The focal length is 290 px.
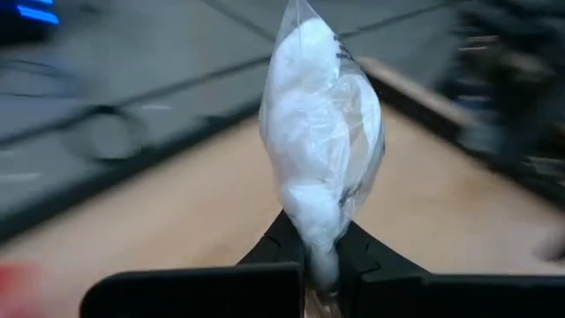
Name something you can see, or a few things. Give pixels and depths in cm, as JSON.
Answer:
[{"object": "white crinkly packet", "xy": [322, 151], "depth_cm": 8.3}]

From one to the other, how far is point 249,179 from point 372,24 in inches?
154.11

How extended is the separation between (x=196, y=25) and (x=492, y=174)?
267.7 centimetres

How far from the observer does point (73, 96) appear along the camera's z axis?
5.207 ft

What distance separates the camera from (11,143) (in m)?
1.289

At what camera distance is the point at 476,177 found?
0.461 meters

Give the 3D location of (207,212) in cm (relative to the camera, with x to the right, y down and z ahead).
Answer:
(-8.1, 5.3, 30.0)

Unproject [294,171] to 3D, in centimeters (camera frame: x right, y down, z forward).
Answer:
(0.3, 0.3, 8.3)

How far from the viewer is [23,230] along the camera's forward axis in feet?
0.764

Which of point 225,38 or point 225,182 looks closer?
point 225,182

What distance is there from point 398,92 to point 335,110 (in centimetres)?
53.6

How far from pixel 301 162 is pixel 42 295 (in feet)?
0.830

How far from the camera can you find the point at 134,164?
0.979 ft

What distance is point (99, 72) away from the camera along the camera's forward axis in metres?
1.782

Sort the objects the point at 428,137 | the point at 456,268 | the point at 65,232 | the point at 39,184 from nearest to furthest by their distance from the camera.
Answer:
1. the point at 65,232
2. the point at 456,268
3. the point at 428,137
4. the point at 39,184

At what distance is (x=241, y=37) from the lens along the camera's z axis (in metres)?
2.586

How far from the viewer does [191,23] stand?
255.5 centimetres

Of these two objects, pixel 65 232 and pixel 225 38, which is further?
pixel 225 38
